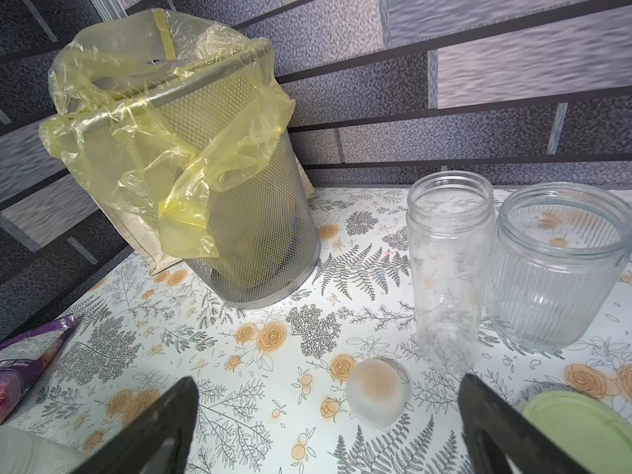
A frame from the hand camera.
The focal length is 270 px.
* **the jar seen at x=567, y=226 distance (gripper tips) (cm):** 22.1
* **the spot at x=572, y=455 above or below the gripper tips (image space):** below
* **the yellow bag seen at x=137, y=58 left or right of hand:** left
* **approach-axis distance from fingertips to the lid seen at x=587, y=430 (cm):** 5.9
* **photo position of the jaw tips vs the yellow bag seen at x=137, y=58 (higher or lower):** lower
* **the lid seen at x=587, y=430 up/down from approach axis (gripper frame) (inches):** down by 4.9
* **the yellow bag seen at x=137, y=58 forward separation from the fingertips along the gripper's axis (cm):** 33.4
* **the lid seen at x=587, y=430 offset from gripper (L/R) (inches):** right by 7.9
